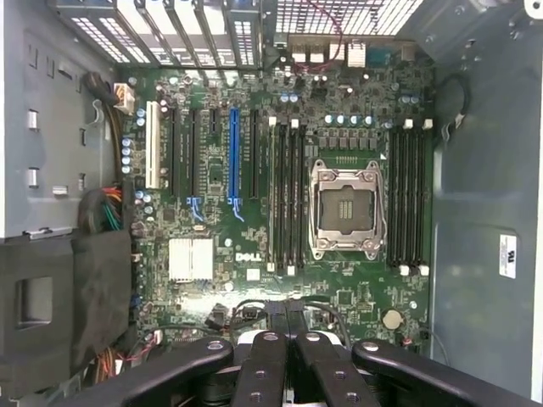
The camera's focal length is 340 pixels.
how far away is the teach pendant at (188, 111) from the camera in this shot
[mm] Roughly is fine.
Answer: No teach pendant in view, so I can't say.
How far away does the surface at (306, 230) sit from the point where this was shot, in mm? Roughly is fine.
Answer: Estimated at 350 millimeters.
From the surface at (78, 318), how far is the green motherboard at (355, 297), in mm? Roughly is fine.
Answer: Around 257 millimeters, point to point.
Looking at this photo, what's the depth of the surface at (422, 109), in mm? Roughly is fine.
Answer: Looks like 351 millimeters.
